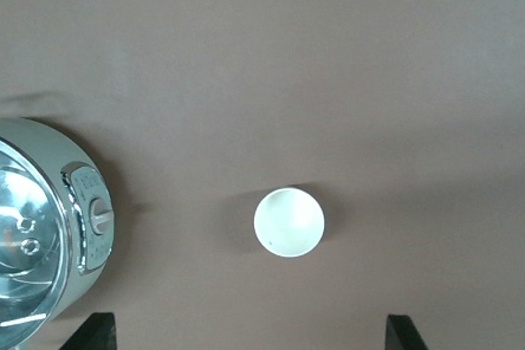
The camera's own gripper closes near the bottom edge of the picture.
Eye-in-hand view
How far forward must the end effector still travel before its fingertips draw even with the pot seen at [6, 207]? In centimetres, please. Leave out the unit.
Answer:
33.7
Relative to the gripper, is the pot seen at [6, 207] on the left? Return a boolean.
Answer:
true
